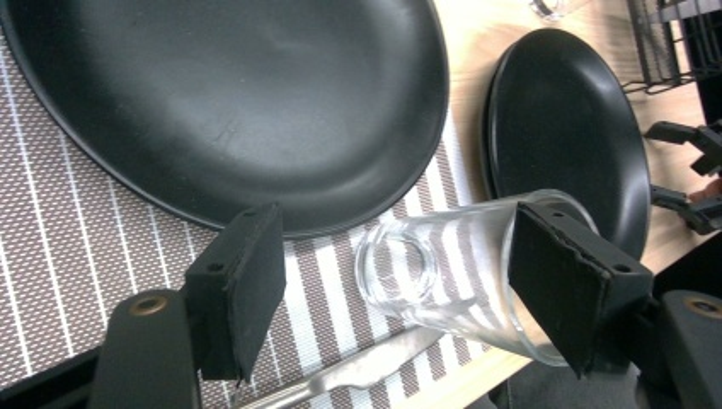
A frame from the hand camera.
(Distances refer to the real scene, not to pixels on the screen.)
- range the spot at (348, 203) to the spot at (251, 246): 116 mm
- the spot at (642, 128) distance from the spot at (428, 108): 347 mm
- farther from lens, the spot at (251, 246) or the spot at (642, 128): the spot at (642, 128)
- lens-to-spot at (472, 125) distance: 279 mm
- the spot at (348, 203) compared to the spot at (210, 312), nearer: the spot at (210, 312)
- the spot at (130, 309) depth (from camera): 63 mm
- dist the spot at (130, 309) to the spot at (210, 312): 13 mm
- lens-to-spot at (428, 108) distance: 228 mm
